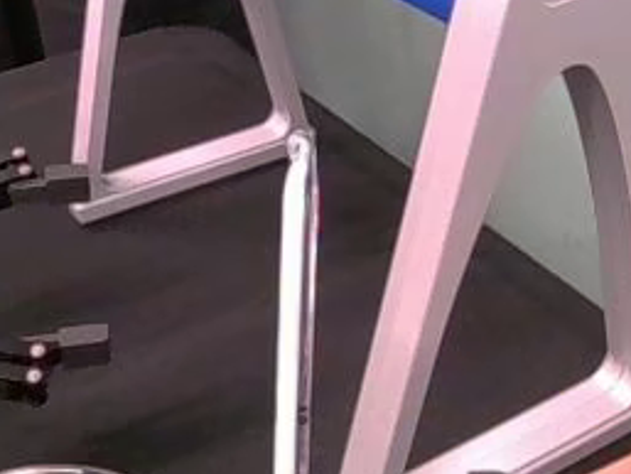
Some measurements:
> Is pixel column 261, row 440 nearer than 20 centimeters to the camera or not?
No
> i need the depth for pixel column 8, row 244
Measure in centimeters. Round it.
56 centimeters
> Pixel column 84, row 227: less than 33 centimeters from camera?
No
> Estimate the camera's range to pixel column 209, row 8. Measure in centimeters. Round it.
117 centimeters
